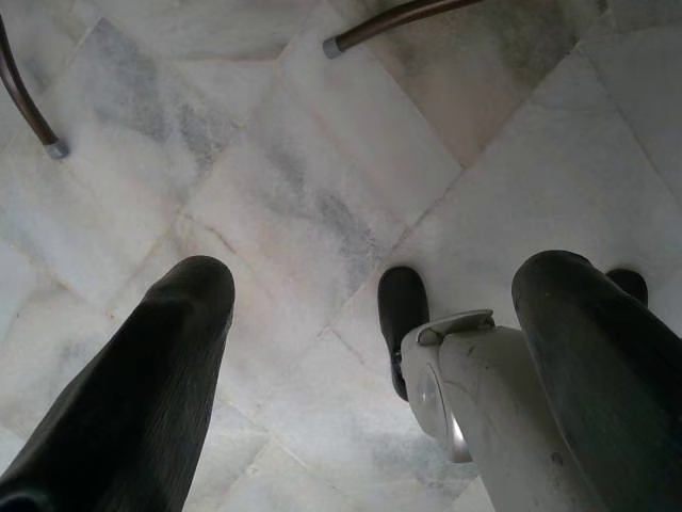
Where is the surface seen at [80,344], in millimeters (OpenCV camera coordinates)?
(-398, 133, 649)

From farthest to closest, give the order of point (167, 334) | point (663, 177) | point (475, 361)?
point (663, 177) > point (475, 361) > point (167, 334)

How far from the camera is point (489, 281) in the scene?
0.610 meters

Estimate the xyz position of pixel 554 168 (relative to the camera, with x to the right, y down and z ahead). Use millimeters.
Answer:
(293, -122, 597)

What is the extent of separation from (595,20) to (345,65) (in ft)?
1.153

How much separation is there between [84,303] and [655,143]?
2.813 ft

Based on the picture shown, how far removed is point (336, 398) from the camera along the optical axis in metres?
0.631

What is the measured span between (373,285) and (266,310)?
6.27 inches

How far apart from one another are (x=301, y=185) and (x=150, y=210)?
0.224 m

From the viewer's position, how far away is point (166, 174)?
624mm

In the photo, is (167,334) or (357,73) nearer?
(167,334)

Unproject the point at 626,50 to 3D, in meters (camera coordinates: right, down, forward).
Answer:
(0.394, -0.286, 0.597)

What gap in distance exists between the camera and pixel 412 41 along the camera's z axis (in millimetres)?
598

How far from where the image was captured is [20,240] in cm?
64.1

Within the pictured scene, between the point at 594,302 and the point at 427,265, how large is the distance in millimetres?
541

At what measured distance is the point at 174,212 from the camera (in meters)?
0.627

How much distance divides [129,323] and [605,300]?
0.084 meters

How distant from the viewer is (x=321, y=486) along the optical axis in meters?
0.642

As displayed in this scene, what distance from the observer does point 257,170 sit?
618mm

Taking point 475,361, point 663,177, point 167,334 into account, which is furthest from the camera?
point 663,177

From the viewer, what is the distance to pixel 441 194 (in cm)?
60.7

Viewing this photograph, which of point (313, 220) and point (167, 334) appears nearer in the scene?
point (167, 334)

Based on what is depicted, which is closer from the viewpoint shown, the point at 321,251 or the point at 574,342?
the point at 574,342
